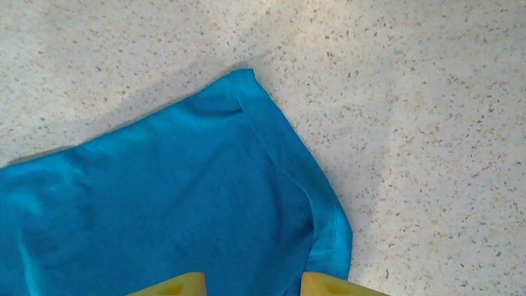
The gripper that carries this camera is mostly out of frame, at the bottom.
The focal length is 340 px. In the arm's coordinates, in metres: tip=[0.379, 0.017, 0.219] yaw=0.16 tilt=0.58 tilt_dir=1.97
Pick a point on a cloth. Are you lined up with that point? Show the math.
Cloth: at (208, 186)
Spot straight below the gripper: (289, 228)
Gap right in the image ~ -0.070 m
Gap up in the image ~ 0.037 m
Image right, in the arm's axes = (cos(yaw), sin(yaw)) = (cos(0.16), sin(0.16)) = (0.987, 0.159)
Image up, in the arm's axes = (-sin(yaw), cos(yaw)) = (-0.159, 0.987)
Move = gap right * image right + gap up * image up = -0.070 * (0.987, 0.159) + 0.037 * (-0.159, 0.987) = (-0.075, 0.025) m
Target = tip + move = (0.379, 0.017) + (-0.075, 0.025) = (0.304, 0.042) m
Distance to move = sqrt((-0.075)**2 + 0.025**2) = 0.079 m
Lined up (within 0.02 m)? 0.079 >= 0.02, so no
